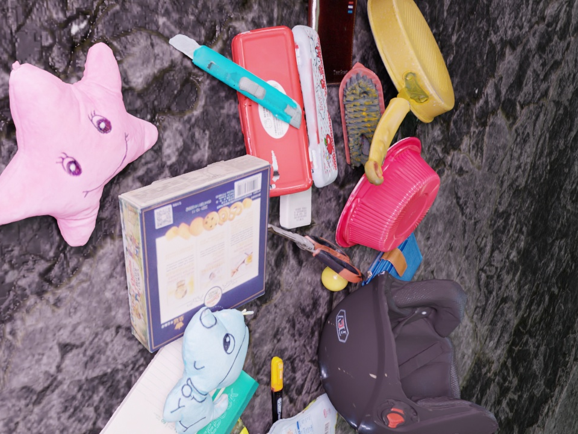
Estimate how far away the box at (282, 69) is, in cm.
68.3
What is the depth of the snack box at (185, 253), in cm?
62.8
